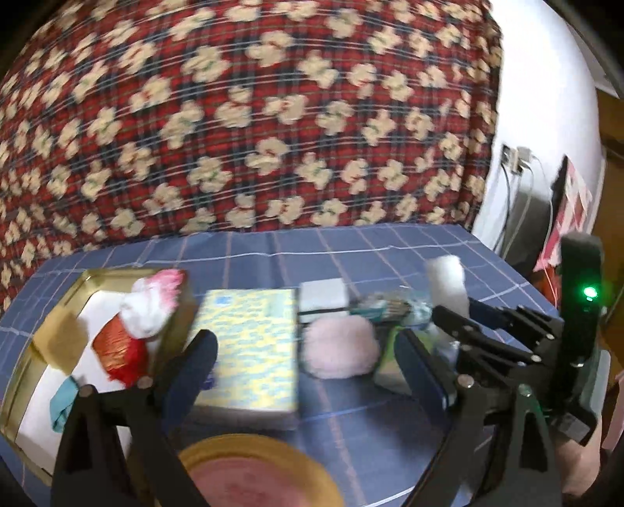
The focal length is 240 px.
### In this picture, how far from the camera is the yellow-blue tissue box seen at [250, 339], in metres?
0.181 m

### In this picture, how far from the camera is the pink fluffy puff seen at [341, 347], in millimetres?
207 mm

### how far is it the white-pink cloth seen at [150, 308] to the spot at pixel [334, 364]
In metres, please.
0.173 m

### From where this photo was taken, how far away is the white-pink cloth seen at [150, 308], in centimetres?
18.1 cm

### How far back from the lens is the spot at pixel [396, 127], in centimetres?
42.4 cm

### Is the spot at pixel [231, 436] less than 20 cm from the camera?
Yes

